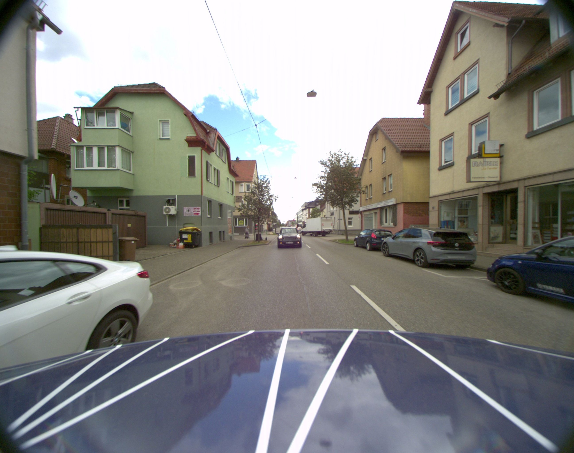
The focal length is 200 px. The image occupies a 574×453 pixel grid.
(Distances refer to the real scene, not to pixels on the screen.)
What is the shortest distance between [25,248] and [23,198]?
1223 millimetres

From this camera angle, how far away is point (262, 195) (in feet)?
63.3

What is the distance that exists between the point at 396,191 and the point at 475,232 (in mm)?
6597

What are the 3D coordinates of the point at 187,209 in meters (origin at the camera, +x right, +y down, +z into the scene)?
(-7.60, -1.46, 15.19)

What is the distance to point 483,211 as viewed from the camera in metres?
9.61

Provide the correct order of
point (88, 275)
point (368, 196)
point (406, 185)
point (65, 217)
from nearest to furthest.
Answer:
point (88, 275)
point (65, 217)
point (406, 185)
point (368, 196)

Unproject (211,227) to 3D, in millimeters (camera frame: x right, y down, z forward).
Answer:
(-6540, -126, 17156)

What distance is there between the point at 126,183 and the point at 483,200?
21.6m

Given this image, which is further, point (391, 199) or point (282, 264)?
point (391, 199)

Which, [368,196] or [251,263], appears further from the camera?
[368,196]

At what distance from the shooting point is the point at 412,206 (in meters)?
16.2

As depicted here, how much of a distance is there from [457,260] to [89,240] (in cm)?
1345

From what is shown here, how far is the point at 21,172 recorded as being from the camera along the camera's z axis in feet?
15.8

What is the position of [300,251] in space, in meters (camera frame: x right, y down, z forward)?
(0.81, 1.49, 12.93)

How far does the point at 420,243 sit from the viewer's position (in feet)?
25.6

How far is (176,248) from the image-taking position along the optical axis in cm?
1432

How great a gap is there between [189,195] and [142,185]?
3568 millimetres

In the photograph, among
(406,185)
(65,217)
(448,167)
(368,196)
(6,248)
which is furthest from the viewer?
(368,196)

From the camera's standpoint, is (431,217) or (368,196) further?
(368,196)

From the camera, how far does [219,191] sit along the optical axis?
19.1 m

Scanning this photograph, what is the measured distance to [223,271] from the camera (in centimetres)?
791

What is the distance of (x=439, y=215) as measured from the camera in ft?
40.7

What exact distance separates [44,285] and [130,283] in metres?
0.86
